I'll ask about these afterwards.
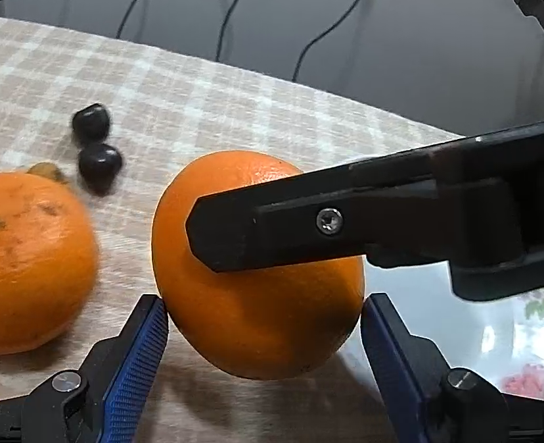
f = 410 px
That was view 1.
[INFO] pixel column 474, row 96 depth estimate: 55 centimeters
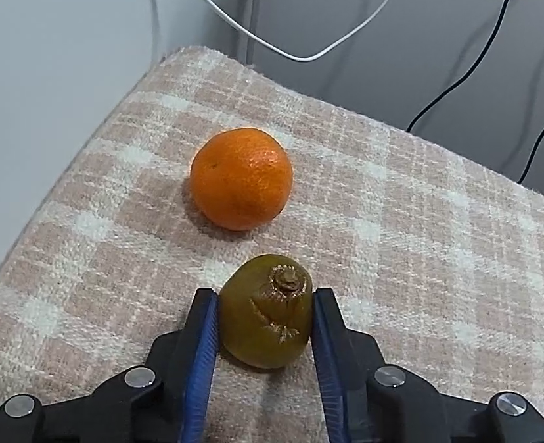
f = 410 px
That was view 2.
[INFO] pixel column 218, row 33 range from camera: 32 centimeters
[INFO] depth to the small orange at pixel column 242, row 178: 13 centimeters
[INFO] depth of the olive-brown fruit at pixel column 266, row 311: 11 centimeters
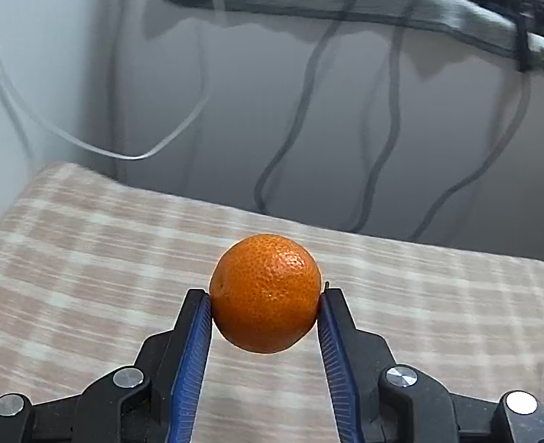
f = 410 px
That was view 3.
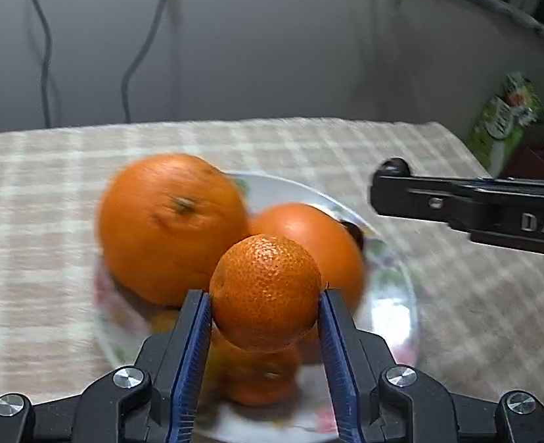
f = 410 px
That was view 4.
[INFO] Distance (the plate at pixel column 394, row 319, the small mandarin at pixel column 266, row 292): 14 centimeters
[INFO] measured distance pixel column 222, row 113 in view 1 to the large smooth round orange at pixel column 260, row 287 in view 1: 20 centimeters
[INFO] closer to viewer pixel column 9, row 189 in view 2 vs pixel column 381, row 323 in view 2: Pixel column 9, row 189 in view 2
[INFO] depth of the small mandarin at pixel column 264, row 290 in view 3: 11 centimeters
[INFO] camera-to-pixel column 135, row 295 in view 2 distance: 13 centimeters
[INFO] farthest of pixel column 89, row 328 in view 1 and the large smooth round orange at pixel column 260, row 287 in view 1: Pixel column 89, row 328 in view 1
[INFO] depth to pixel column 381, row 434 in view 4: 7 centimeters
